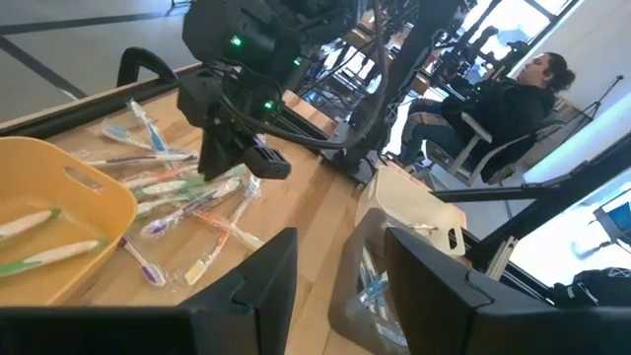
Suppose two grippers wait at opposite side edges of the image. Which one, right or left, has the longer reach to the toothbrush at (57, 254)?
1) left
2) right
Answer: 2
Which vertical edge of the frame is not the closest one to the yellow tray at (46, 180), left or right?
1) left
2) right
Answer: 2
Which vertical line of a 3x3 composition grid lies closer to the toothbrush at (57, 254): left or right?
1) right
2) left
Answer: 2
